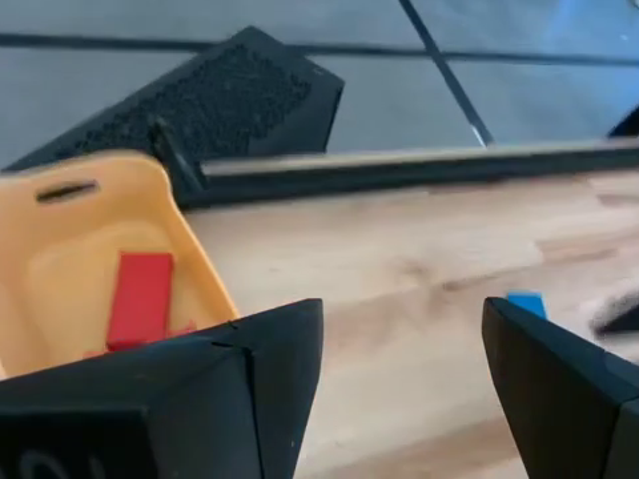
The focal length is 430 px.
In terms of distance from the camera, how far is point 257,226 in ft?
1.101

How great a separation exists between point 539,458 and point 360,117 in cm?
175.1

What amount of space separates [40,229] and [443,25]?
2499 mm

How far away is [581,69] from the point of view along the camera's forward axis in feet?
7.806

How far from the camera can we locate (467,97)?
1.978 m

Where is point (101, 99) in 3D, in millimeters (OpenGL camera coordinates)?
(-725, 471, -1525)

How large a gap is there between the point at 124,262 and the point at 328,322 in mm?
137

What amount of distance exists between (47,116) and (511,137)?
5.834 ft

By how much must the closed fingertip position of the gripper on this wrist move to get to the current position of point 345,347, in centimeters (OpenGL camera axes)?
(-0.3, -5.4, -18.7)

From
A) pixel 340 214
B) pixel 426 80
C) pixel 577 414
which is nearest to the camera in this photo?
pixel 577 414

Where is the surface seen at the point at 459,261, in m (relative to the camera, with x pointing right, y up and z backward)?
(0.119, -0.019, -0.354)

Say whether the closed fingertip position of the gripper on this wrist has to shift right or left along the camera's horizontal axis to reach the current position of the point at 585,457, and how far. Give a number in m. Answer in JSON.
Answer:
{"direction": "right", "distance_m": 0.019}

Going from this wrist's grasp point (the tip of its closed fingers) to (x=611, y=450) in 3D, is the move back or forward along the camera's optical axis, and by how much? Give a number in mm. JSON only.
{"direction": "back", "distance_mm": 53}

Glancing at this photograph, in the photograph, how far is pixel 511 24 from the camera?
251.2cm

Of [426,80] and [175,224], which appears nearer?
[175,224]

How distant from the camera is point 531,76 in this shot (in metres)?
2.225

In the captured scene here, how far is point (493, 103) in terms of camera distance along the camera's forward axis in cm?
200.0

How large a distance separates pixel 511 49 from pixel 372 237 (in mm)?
2484

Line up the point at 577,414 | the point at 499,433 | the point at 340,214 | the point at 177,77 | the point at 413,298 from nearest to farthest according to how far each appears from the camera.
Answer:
the point at 577,414 → the point at 499,433 → the point at 413,298 → the point at 340,214 → the point at 177,77

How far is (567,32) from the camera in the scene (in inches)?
103.24

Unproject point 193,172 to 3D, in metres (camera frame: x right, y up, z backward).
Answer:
(-0.087, 0.047, -0.313)

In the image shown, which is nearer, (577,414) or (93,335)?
(577,414)

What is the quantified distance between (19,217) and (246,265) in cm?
13.4

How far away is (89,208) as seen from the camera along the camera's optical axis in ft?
0.942

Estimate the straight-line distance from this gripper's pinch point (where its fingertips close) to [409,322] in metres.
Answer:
0.216

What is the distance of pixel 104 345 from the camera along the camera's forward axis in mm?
266

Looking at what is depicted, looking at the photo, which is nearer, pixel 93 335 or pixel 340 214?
pixel 93 335
